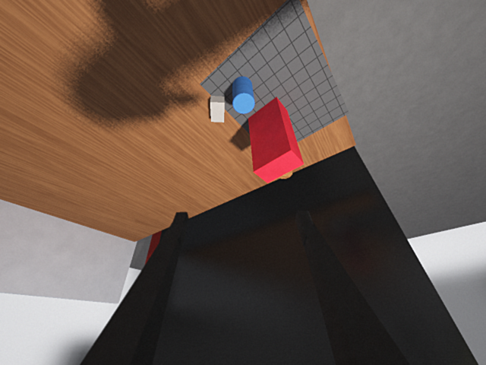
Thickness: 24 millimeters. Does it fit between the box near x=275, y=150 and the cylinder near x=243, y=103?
Yes.
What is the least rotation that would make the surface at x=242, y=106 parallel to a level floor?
About 0 degrees.
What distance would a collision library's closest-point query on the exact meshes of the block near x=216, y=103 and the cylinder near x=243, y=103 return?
About 26 millimeters.
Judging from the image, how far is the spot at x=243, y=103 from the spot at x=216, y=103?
About 80 millimeters.
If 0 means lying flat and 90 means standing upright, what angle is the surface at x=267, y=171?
About 0 degrees.
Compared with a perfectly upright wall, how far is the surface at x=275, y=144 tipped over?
About 0 degrees.
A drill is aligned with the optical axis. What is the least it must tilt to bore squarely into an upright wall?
About 38 degrees.
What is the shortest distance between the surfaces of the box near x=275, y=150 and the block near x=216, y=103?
About 61 millimeters.
